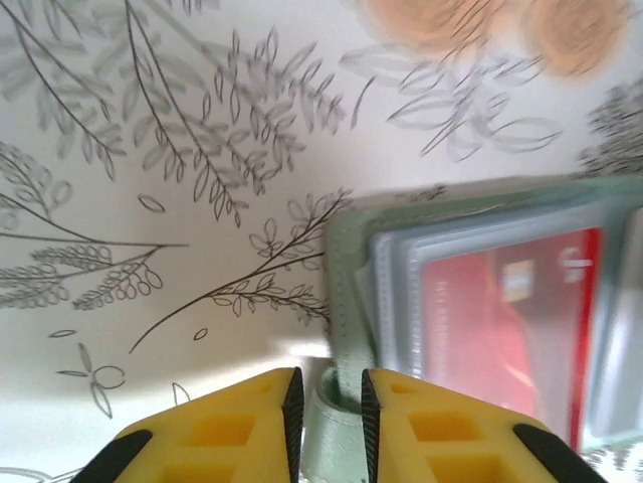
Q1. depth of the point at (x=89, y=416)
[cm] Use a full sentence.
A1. The estimated depth of the point at (x=89, y=416) from the camera is 9.6 cm.

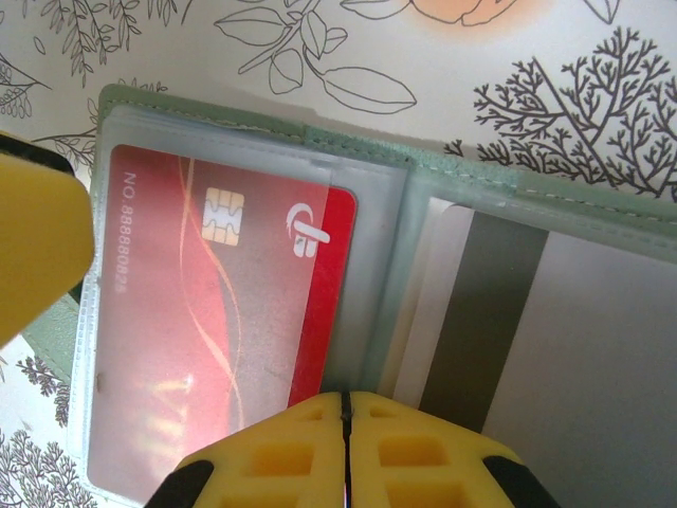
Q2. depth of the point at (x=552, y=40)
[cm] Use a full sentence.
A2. The estimated depth of the point at (x=552, y=40) from the camera is 7.2 cm.

